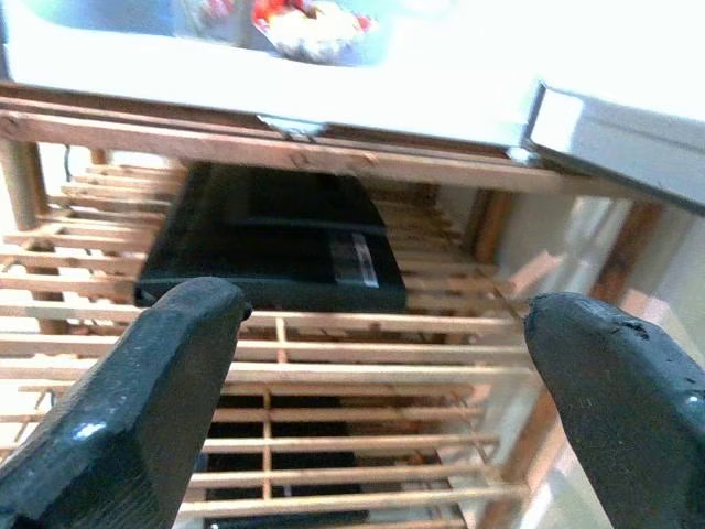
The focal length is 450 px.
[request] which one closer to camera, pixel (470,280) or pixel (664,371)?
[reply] Pixel (664,371).
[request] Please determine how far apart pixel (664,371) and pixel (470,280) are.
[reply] Approx. 0.561 metres.
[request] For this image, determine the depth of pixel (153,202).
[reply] Approx. 0.652 metres.
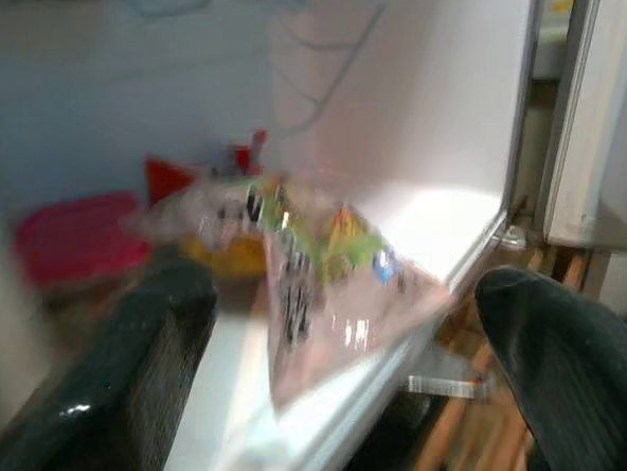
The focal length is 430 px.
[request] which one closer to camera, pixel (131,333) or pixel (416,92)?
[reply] Pixel (131,333).
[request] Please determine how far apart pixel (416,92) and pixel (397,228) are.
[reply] Approx. 0.113 metres.
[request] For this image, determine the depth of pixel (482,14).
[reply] Approx. 0.301 metres.
